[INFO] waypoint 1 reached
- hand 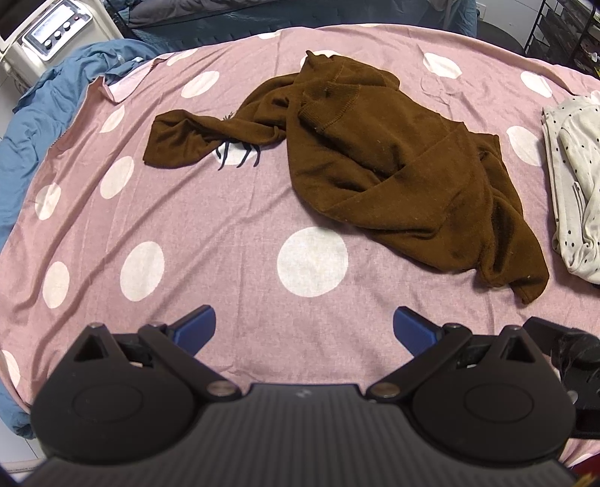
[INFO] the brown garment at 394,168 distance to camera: 26.3 cm.
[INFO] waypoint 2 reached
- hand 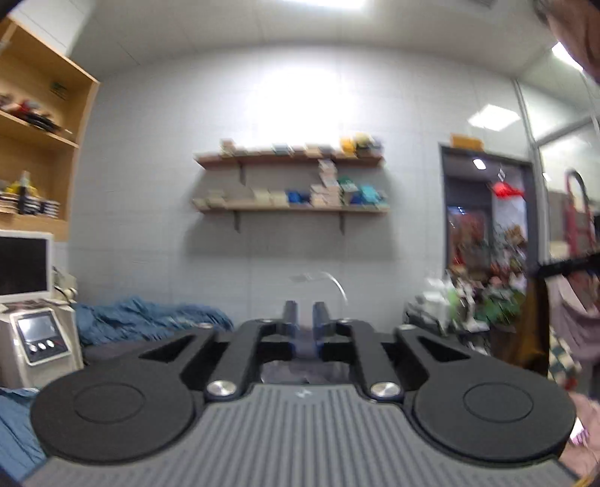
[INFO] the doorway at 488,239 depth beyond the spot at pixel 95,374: 191.2 cm.
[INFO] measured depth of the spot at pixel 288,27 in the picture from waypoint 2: 175.4 cm.
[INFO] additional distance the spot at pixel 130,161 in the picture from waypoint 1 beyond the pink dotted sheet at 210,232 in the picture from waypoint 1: 6.1 cm.
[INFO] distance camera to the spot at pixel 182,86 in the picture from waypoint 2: 193.4 cm.
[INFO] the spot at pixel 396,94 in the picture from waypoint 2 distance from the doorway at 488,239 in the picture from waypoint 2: 139.7 cm.
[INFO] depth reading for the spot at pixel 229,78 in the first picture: 38.6 cm.
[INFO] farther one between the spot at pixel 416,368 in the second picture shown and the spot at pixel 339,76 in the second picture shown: The spot at pixel 339,76 in the second picture shown.
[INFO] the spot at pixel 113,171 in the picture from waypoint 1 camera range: 35.6 cm.
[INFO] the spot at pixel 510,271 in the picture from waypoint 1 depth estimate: 21.3 cm.
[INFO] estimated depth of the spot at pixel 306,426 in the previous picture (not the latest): 5.1 cm.
